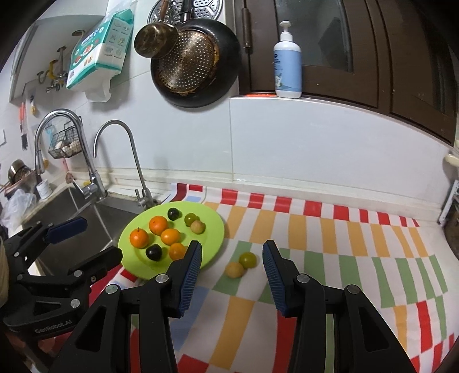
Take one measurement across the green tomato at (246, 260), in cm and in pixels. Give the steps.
Real size ≈ 2.8 cm
Edges: (238, 261), (256, 259)
Size in the image = √((256 − 238)² + (261 − 259)²) = 18 px
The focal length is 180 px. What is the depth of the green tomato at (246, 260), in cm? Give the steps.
Distance = focal length × real size / size in the image = 180 × 2.8 / 18 = 28.0 cm
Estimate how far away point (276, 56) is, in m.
0.273
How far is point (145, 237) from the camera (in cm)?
29.9
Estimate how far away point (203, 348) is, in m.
0.160
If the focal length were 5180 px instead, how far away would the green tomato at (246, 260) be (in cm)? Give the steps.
Distance = focal length × real size / size in the image = 5180 × 2.8 / 18 = 805.8 cm
